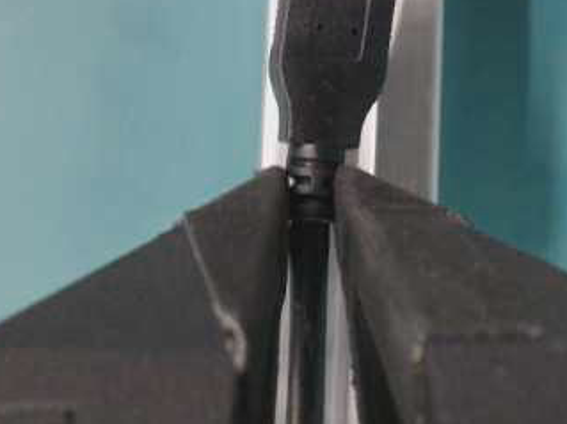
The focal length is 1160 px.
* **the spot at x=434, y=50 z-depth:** 0.19 m.
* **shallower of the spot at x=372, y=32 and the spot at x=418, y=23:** The spot at x=372, y=32.
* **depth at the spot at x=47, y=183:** 0.22 m.
